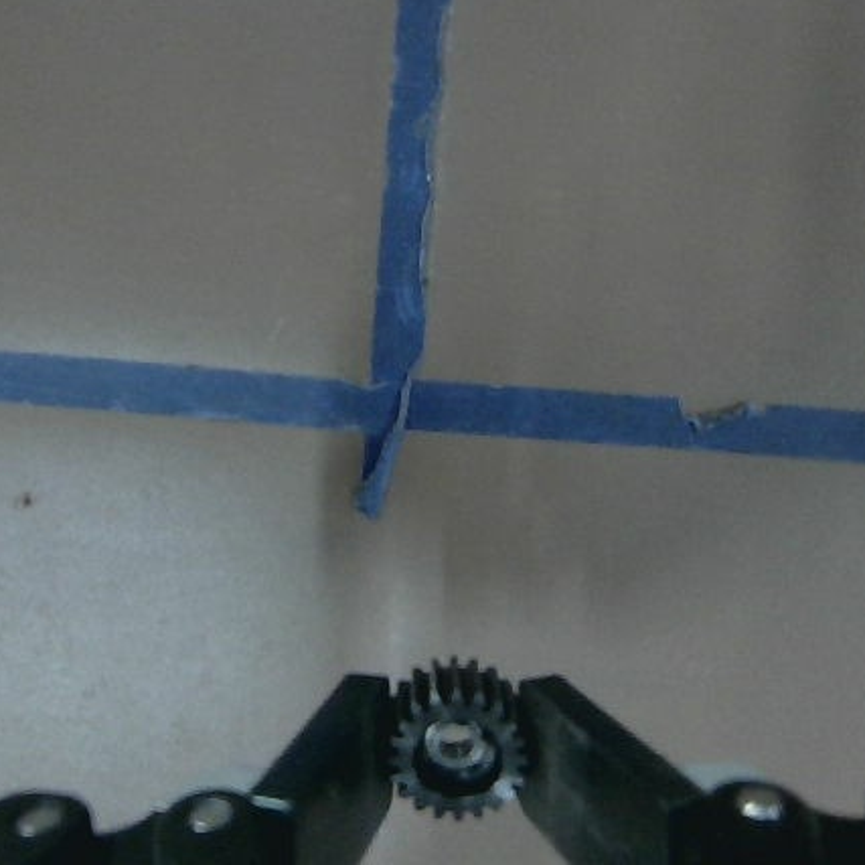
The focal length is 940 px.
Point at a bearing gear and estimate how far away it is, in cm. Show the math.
Position in the image: (460, 748)
Opposite edges: (394, 738), (519, 738)
Size in the image = 519 - 394 = 125 px
Actual size ≈ 1.8 cm
Distance = focal length × actual size / size in the image = 940 × 1.8 / 125 = 13.5 cm
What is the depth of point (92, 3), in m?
0.17
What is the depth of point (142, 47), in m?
0.18
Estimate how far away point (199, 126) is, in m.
0.18
